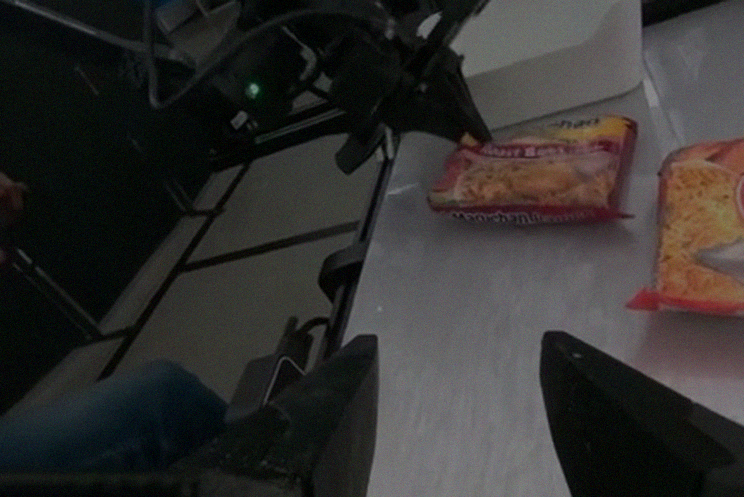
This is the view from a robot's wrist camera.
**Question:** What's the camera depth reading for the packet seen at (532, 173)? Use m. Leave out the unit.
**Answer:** 0.365

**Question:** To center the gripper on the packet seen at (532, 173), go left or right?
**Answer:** right

